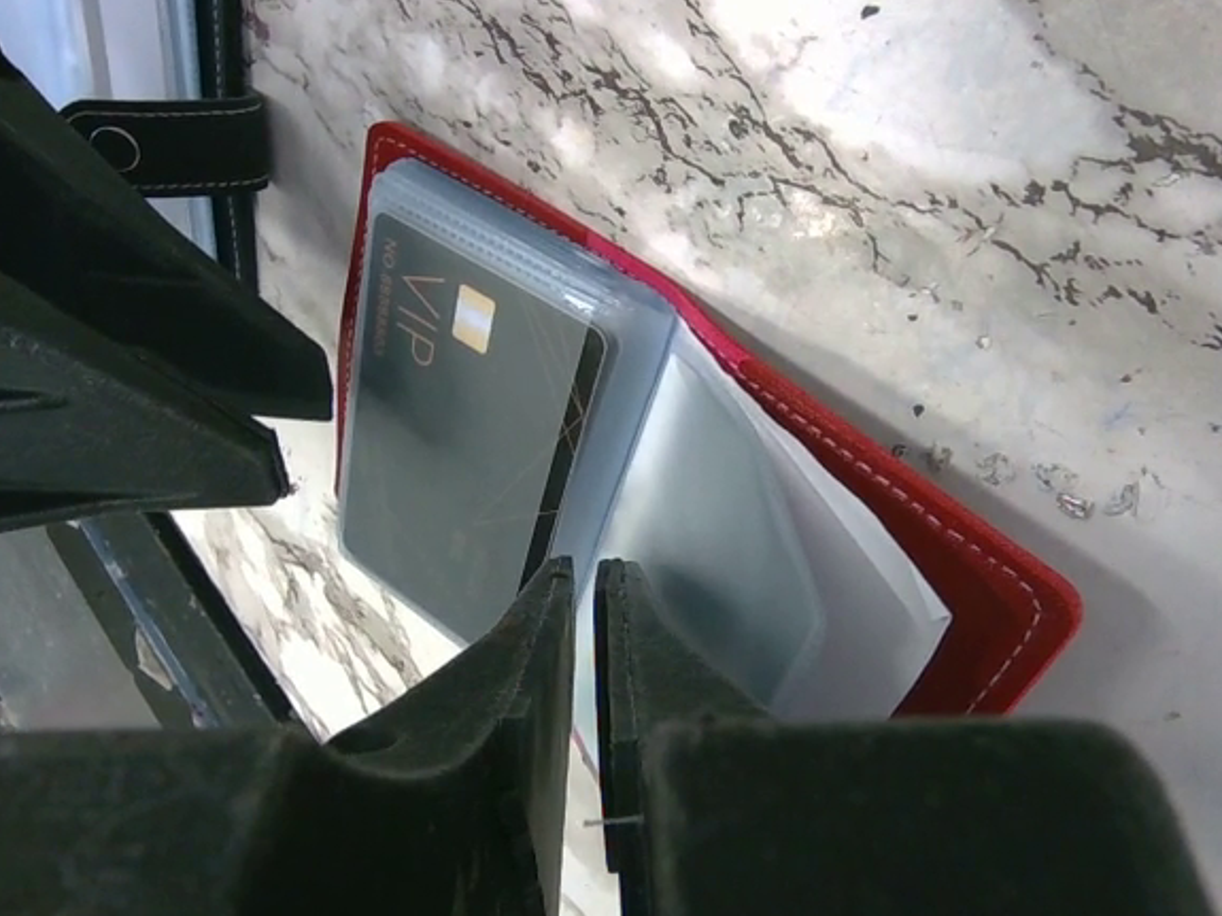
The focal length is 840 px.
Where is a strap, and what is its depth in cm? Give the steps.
Pixel: (177, 149)
Opposite edges: (164, 103), (169, 196)
Span in pixels = sqrt((169 - 164)^2 + (196 - 103)^2) = 93 px
Actual span ≈ 2.1 cm
Distance = focal length * actual span / span in pixels = 840 * 2.1 / 93 = 19.0 cm
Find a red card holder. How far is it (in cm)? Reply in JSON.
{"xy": [1016, 613], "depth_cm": 12.0}
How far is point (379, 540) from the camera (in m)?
0.19
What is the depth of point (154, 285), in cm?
15.3
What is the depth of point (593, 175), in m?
0.15
